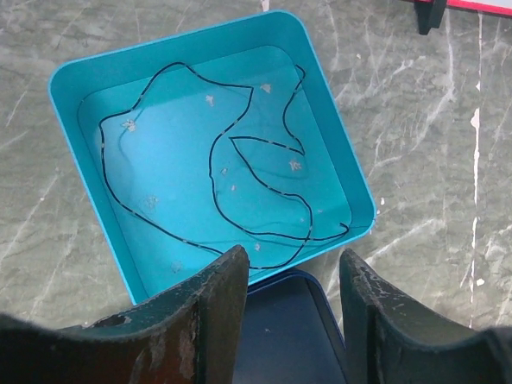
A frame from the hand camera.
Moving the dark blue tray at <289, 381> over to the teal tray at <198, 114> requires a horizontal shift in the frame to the left.
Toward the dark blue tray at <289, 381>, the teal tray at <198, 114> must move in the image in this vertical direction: down.
